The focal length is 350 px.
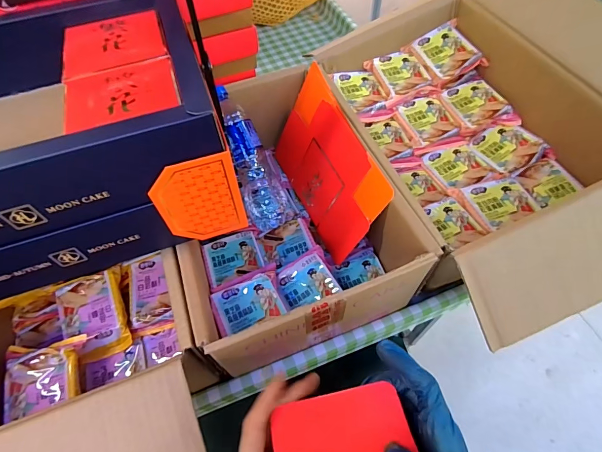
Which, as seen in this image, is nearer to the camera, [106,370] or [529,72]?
[106,370]

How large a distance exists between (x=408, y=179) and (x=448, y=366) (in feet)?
2.463

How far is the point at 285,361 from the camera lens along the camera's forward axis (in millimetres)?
474

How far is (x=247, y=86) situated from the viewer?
0.567m

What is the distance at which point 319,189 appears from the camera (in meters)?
0.551

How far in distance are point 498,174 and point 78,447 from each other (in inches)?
24.60

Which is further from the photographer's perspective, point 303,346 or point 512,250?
point 303,346

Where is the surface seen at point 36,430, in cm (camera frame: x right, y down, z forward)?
(-23.0, 17.8, 30.1)

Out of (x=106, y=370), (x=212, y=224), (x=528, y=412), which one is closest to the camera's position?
(x=212, y=224)

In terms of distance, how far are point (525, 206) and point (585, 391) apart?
90.9 cm

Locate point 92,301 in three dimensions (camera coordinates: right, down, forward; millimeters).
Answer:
(-289, 104, 480)

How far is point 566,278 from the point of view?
0.399m

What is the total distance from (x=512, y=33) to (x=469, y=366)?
909mm

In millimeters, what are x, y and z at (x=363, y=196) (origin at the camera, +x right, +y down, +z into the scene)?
(84, -40, 469)

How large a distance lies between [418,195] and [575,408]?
924mm

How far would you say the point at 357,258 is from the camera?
21.40 inches

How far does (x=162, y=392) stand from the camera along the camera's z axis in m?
0.316

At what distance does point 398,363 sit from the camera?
0.931 feet

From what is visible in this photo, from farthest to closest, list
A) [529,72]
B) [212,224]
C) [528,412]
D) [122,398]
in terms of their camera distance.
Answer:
[528,412], [529,72], [212,224], [122,398]

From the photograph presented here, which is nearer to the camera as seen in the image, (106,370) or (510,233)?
(510,233)

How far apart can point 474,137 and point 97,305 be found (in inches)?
25.04

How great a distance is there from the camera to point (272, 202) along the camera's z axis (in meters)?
0.559

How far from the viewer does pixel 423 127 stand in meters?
0.594
